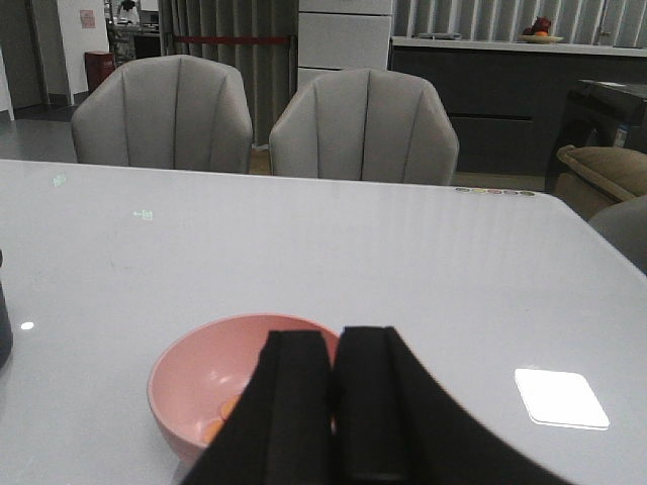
Q1. how far the surface at (634, 106) from the surface at (362, 398)
A1. about 72.2 inches

Q2. How far away from the viewer does the surface at (361, 314) sit?
A2. about 19.7 inches

Q3. what depth is the surface at (276, 207) at
A3. about 30.6 inches

Q4. Estimate depth: the surface at (634, 106).
A4. about 62.1 inches

Q5. How much distance separates the camera from the surface at (102, 287)?
A5. about 20.8 inches

